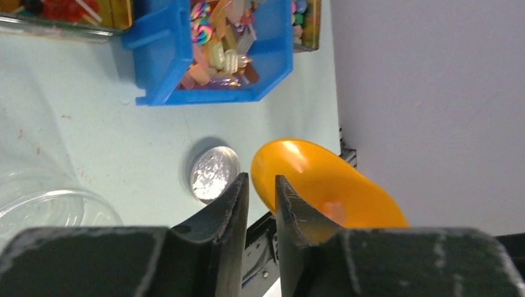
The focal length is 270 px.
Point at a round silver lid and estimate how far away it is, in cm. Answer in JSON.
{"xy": [215, 169], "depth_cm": 38.4}
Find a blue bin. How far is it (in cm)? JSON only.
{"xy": [157, 38], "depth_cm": 22.3}
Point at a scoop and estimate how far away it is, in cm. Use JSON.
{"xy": [330, 185], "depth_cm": 19.0}
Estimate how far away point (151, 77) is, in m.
0.252
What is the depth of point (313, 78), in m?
0.568
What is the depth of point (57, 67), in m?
0.236
